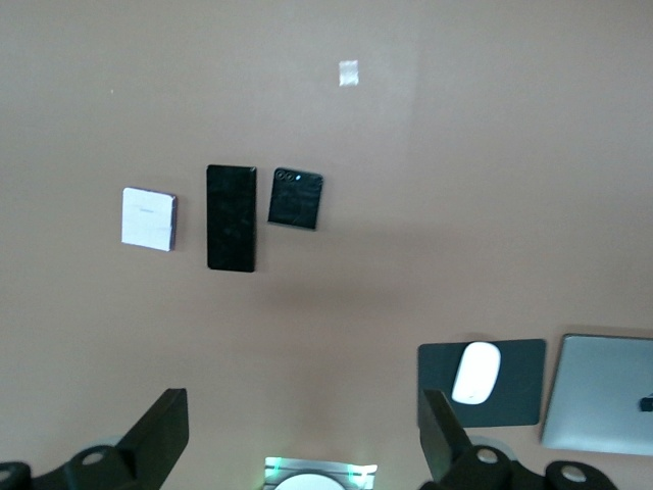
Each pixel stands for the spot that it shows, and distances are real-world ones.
Operator: What's the as-the-crow-flies distance from the point at [511, 374] to the point at [526, 190]?
Robot: 30.0 cm
Operator: How much distance separates the camera from the point at [511, 374]?
Robot: 64.4 cm
Operator: Tell me whether the point at [243, 65] is closer to the camera than the point at [435, 363].
Robot: yes
Operator: The point at [127, 104] vs the point at [584, 428]: is the first one nearer the camera?
Robot: yes
Operator: what depth is the point at [342, 126] at
Robot: 54.8 cm
Operator: Find the depth of the point at [526, 190].
Robot: 56.5 cm
